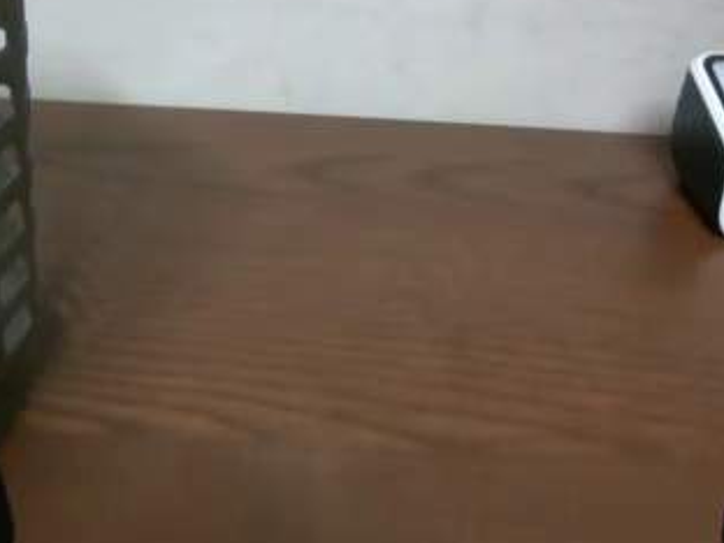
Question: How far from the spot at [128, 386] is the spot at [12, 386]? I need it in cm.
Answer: 4.9 cm

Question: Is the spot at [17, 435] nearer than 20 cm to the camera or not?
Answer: Nope

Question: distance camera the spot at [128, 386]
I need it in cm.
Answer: 34.4 cm

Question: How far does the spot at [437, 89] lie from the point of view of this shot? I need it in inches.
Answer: 23.0 in

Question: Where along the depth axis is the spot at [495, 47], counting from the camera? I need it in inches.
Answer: 22.2 in

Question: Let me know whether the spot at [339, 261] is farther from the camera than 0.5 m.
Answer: Nope

